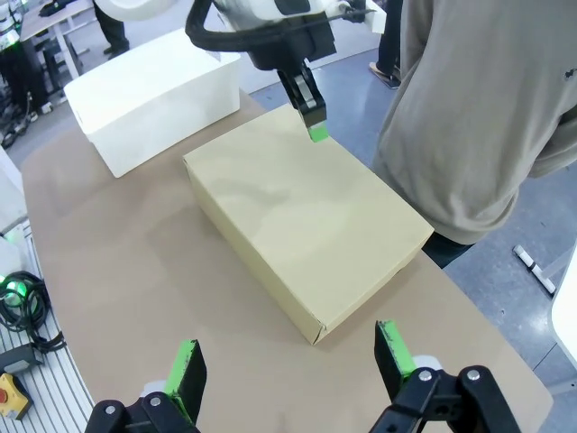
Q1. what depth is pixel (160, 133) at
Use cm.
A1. 62.6 cm

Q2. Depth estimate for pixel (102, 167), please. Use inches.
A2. 25.2 in

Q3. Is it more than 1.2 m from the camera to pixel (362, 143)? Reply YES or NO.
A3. YES

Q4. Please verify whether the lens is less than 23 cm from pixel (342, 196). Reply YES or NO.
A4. NO

